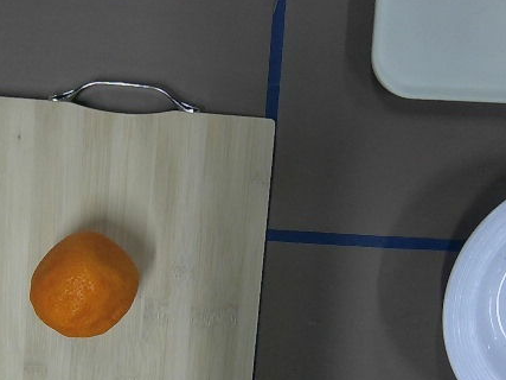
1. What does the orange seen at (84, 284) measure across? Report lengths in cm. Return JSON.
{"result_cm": 7.6}
